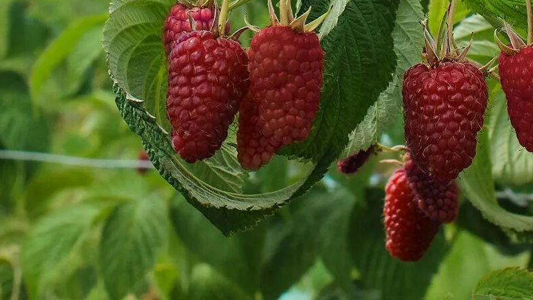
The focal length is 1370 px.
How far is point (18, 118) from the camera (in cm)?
77.6
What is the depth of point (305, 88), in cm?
34.2
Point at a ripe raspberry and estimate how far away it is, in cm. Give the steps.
Position in the image: (203, 92)
Edges: (192, 161), (211, 32)
Size in pixels = sqrt((211 - 192)^2 + (161 - 32)^2) = 130 px
True size: about 3.3 cm
Depth = focal length * true size / size in pixels = 1370 * 3.3 / 130 = 34.8 cm
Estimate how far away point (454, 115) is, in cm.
35.5
